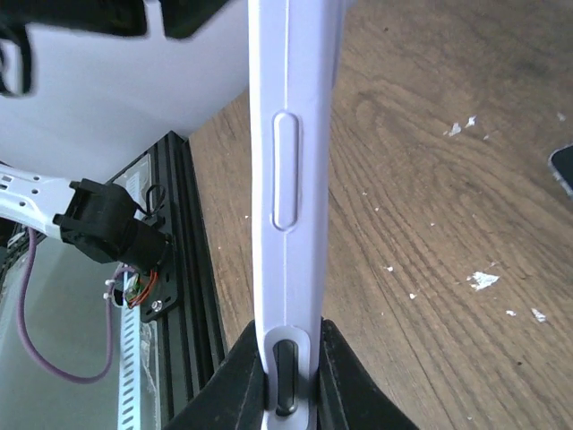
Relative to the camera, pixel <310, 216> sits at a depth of 6 cm.
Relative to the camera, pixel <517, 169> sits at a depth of 31 cm.
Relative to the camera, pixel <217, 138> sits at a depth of 61 cm.
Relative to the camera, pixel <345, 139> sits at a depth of 44 cm.
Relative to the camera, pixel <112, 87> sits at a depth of 63 cm.
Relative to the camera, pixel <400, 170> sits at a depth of 37 cm.
